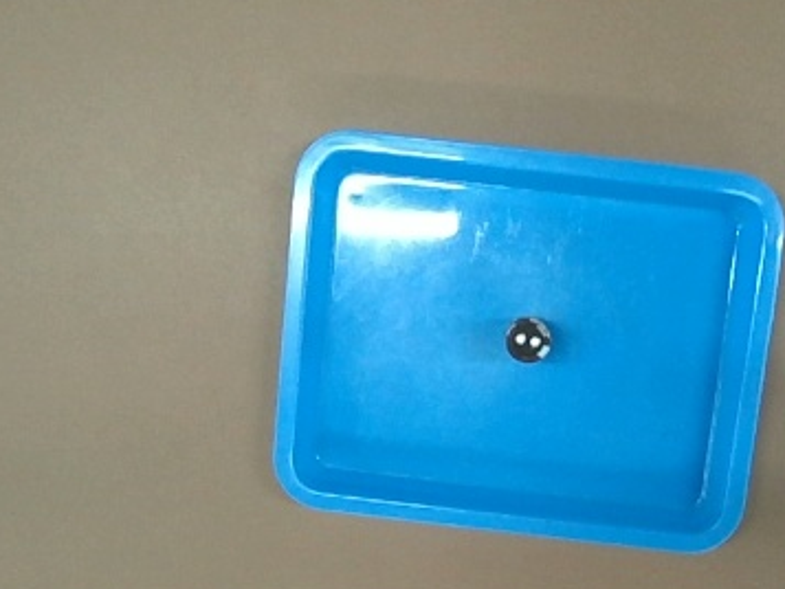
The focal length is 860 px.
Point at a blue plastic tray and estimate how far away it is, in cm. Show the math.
Location: (429, 245)
Edges: (286, 313), (763, 368)
Apparent span = sqrt((763 - 286)^2 + (368 - 313)^2) = 480 px
Physical span: about 33.0 cm
Depth = focal length * physical span / apparent span = 860 * 33.0 / 480 = 59.1 cm
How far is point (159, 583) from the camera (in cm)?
64.3
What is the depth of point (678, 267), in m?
0.607
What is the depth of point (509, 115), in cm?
59.7
